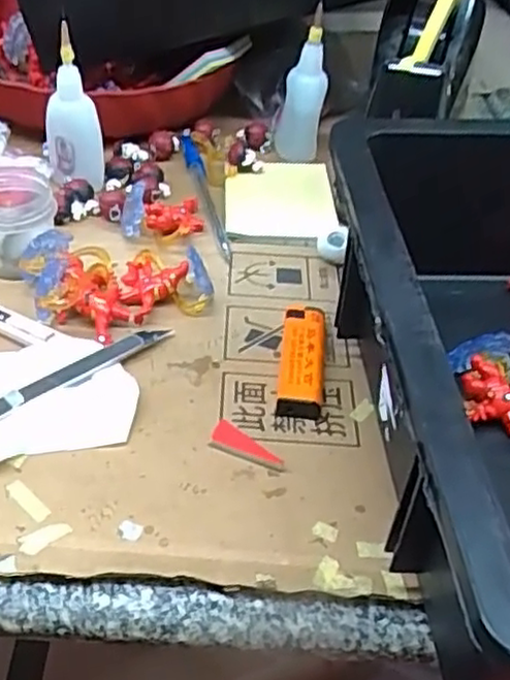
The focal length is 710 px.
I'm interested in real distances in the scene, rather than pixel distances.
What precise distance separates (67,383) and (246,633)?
0.514ft

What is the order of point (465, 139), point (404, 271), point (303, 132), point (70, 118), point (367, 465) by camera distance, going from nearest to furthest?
point (404, 271) → point (367, 465) → point (465, 139) → point (70, 118) → point (303, 132)

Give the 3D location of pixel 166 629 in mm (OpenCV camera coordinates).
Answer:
(-36, 121, 281)

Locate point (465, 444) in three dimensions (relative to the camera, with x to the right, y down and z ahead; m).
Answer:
(0.066, 0.034, 0.232)

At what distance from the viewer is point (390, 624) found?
29.2 cm

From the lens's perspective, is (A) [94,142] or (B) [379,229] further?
(A) [94,142]

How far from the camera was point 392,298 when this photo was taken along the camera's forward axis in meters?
0.298

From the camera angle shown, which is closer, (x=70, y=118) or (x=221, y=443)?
(x=221, y=443)

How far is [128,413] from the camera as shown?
0.353 meters

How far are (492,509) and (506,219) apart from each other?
0.287 meters

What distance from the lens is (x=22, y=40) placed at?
25.24 inches

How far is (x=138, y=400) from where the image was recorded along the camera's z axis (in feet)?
1.176

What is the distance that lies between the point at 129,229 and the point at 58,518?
0.793 ft

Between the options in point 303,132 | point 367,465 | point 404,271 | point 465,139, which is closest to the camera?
point 404,271

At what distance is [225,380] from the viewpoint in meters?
0.388

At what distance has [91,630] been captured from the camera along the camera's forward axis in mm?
278

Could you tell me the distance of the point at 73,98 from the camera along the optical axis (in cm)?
50.3

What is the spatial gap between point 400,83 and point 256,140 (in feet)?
0.476

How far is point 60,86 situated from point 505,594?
1.437 ft

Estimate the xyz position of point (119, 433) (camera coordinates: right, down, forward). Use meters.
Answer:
(-0.067, 0.047, 0.345)

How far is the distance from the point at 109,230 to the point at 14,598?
286 mm

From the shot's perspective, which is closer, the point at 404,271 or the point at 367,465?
the point at 404,271

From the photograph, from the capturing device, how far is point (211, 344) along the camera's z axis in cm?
41.3
